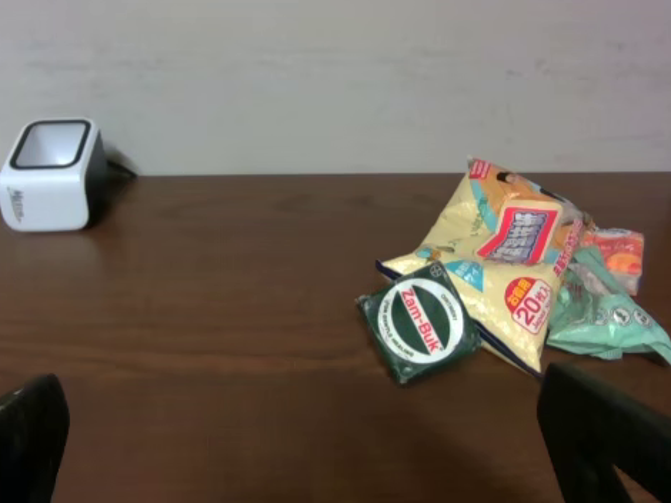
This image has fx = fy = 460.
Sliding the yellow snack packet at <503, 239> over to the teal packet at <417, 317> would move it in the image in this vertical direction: down.
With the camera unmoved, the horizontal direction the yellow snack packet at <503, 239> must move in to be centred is left.
